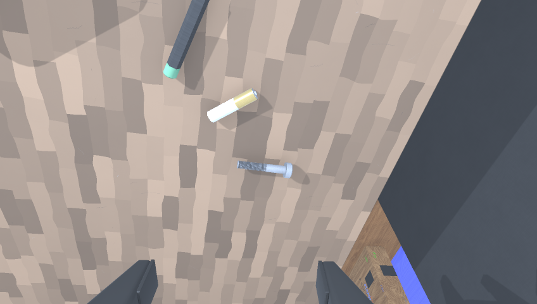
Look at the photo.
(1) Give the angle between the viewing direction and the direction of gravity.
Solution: approx. 36 deg
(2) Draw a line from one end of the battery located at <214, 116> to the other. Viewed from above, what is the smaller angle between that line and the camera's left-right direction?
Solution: approx. 28 deg
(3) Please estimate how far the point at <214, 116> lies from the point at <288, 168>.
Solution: approx. 0.087 m
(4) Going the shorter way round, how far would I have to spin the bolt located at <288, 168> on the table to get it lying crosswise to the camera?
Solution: approx. 12 deg
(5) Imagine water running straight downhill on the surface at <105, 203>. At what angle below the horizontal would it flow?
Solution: approx. 0 deg
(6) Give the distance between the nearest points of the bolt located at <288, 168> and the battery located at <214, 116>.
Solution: approx. 0.047 m
